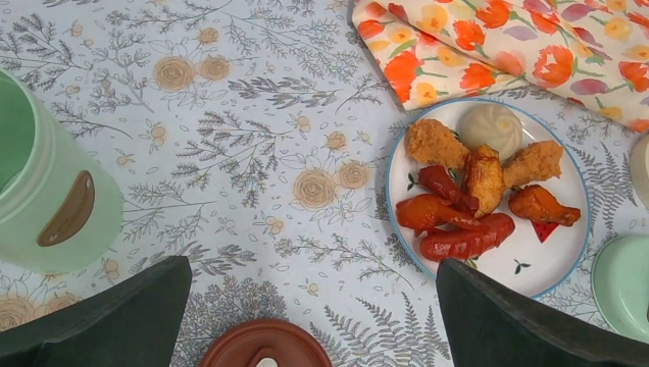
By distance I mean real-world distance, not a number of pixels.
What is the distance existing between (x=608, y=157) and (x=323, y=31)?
13.31 inches

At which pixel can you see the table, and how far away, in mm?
(294, 112), 443 mm

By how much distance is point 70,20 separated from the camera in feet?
1.458

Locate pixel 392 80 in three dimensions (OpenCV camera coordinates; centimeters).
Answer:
(6.9, -10.5, 45.5)

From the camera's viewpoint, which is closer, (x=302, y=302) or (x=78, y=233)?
(x=78, y=233)

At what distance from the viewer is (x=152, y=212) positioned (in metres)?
0.390

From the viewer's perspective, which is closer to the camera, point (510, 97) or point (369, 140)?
point (369, 140)

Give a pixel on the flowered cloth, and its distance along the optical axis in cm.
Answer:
[518, 20], 45.6 cm

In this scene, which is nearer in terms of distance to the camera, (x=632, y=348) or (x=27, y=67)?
(x=632, y=348)

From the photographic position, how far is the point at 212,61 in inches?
17.74

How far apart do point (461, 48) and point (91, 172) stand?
0.377 m

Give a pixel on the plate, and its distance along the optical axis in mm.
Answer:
(550, 266), 412 mm

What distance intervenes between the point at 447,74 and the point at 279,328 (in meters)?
0.305

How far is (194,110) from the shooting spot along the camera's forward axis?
429mm

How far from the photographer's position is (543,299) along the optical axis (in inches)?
16.20

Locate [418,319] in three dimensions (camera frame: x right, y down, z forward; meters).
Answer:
(0.085, 0.123, 0.390)

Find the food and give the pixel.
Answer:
(483, 177)

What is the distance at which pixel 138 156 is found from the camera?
0.406 meters

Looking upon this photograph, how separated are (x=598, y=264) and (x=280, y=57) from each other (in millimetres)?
382

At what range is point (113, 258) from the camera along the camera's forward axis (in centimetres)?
37.2

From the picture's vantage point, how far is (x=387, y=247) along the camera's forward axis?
409 mm
